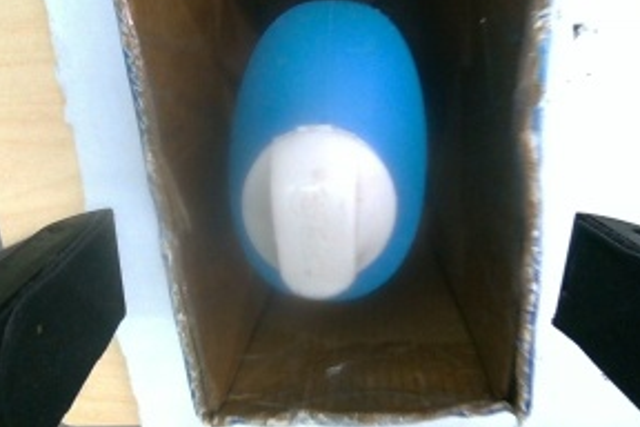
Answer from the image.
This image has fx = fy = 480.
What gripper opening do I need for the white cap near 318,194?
~0.031 m.
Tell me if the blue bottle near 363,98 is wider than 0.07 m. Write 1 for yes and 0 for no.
0
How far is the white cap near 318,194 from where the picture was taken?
~0.091 m.
